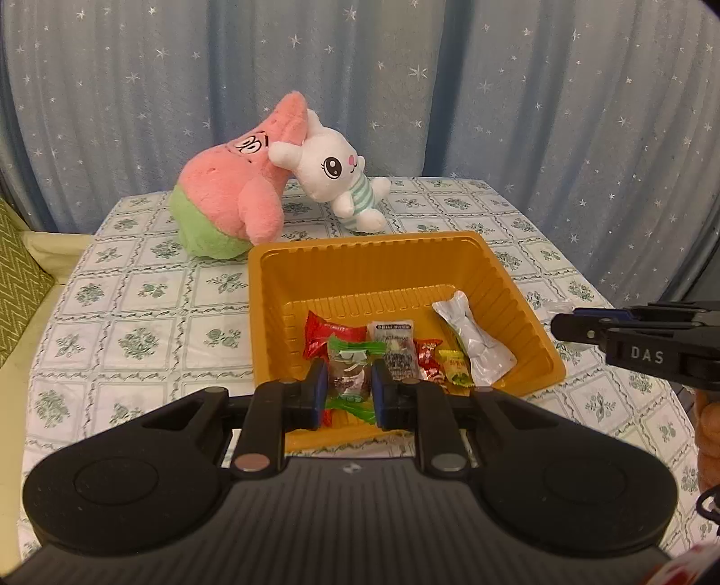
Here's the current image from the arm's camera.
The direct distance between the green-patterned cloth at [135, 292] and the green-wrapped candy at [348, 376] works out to 0.359 m.
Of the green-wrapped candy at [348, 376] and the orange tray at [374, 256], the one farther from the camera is the orange tray.
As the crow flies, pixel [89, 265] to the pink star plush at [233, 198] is 0.269 m.
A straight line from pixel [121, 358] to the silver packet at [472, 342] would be 0.378 m long.
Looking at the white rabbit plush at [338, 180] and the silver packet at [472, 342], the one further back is the white rabbit plush.
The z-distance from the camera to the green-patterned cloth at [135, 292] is 0.369 m.
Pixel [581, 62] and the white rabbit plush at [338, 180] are 0.680 m apart.
